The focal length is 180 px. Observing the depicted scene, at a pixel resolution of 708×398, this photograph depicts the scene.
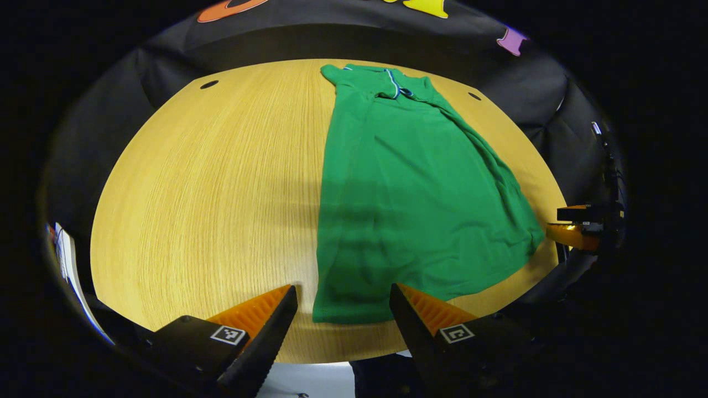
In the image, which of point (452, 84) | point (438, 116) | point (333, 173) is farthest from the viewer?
point (452, 84)

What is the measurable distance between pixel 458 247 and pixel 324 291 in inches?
5.46

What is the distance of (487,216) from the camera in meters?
0.170

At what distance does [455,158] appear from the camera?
0.674 feet

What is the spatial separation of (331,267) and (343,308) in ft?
0.138

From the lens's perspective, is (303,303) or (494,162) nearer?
(303,303)

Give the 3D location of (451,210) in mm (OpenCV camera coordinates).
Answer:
(108, 13, 170)

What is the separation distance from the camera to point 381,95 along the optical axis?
247mm

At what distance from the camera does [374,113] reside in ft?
0.735

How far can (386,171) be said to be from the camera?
0.603 feet

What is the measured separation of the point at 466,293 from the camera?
0.130 meters

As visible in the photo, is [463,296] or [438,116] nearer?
[463,296]

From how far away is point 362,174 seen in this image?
0.178m

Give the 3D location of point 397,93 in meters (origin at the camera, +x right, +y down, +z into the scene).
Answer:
(0.080, -0.208, 0.247)

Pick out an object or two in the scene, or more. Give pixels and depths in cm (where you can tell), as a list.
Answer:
- wooden bench (210, 182)
- green polo shirt (409, 188): 17.9 cm

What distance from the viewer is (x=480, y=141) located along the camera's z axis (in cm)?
21.7

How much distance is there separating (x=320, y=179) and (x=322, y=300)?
0.129 meters

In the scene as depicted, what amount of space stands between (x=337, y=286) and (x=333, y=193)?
0.094 meters
